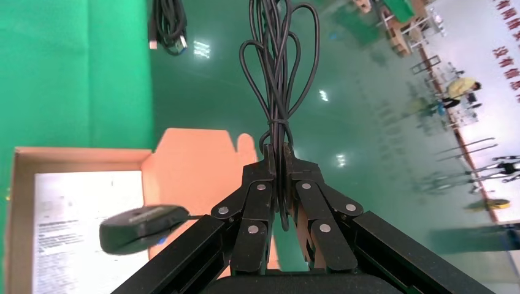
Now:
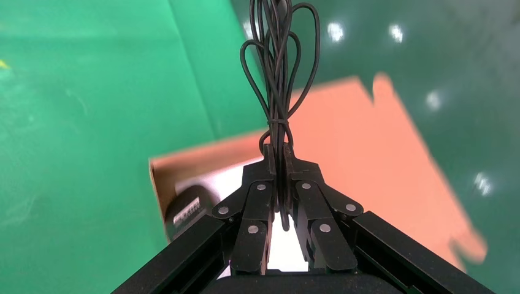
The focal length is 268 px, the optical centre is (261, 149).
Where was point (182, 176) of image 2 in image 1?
[47, 170]
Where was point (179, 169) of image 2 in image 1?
[46, 163]
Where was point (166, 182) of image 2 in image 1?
[28, 172]
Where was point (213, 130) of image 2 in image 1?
[90, 138]
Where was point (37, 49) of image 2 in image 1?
out of view
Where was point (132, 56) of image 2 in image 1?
[30, 55]
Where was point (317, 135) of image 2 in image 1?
[180, 160]
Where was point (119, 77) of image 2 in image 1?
[9, 71]
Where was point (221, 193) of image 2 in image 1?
[81, 191]
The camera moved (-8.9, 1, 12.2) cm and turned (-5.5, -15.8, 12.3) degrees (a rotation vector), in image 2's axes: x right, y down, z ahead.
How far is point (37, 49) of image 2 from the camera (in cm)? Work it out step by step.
In image 1: out of view, so can't triangulate
Depth ≈ 34.4 cm
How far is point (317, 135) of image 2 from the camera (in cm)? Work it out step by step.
In image 1: (180, 160)
Lens distortion: small
Corrected for the turn = (180, 160) rotated by (5.5, 15.8, -12.3) degrees = (257, 143)
Shift in x = 257 - 317 = -60 px
Pixels from centre = 257 - 261 = -4 px
Depth = (focal length · move right - pixels from centre · move ahead) / shift = (268 · (-8.9) - (-4) · 12.2) / (-60) = (-2385.2 - (-48.8)) / (-60) = -2336.4 / (-60) = 38.9 cm
